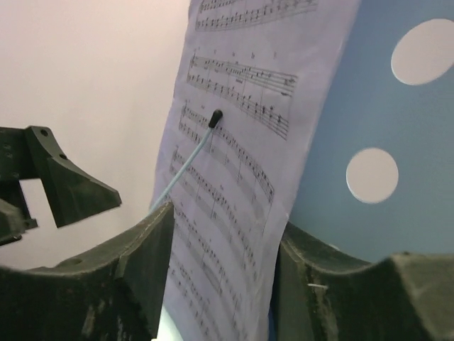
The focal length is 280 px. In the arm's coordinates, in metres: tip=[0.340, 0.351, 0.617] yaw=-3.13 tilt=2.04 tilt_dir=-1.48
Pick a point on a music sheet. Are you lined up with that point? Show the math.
Music sheet: pixel (260, 58)
Going straight down, the gripper lands at: (201, 326)
Error right in the image ~ 0.011 m
Error up in the image ~ 0.023 m
Image right, in the arm's axes = (cos(yaw), sin(yaw)) = (cos(-3.13), sin(-3.13)) = (-1.000, -0.012)
Image up, in the arm's axes = (-sin(yaw), cos(yaw)) = (0.012, -1.000)
Move = error right * image right + error up * image up = 0.011 * (-1.000, -0.012) + 0.023 * (0.012, -1.000) = (-0.011, -0.023) m
Target = tip + move = (0.340, 0.351) + (-0.011, -0.023) = (0.329, 0.328) m
Length of the move = sqrt((-0.011)**2 + (-0.023)**2) = 0.025 m
Lined up (within 0.02 m)? 0.025 >= 0.02, so no
